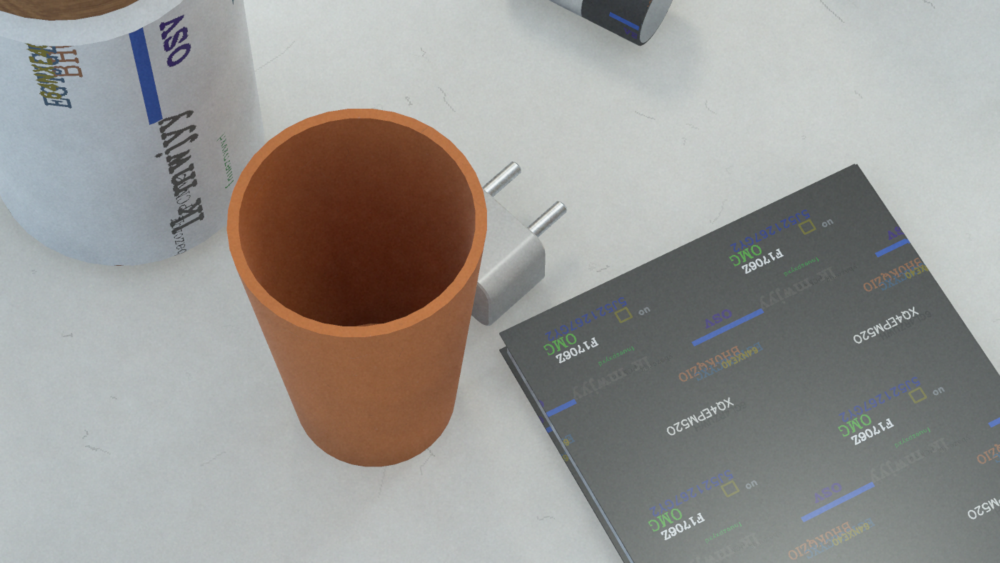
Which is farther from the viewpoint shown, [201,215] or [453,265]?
[201,215]

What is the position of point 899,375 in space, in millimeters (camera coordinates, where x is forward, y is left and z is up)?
(810, -115, -27)

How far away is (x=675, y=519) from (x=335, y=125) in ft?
0.490

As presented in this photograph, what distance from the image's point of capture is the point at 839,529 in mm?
788

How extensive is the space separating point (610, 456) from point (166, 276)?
146 mm

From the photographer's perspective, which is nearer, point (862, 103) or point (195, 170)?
point (195, 170)

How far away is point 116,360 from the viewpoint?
0.826 metres

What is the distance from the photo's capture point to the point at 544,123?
2.830 feet

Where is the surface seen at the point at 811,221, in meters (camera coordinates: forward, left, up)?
(0.833, -0.092, 0.018)

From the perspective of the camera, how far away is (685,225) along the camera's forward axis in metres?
0.846

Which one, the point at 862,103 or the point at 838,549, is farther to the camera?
the point at 862,103

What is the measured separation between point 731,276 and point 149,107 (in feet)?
0.590

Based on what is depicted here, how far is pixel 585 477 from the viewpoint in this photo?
79.6cm

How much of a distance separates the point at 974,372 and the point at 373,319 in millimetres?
174

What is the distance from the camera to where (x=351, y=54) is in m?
0.874

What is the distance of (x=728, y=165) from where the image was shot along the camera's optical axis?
2.806 feet

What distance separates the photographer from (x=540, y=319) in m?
0.818
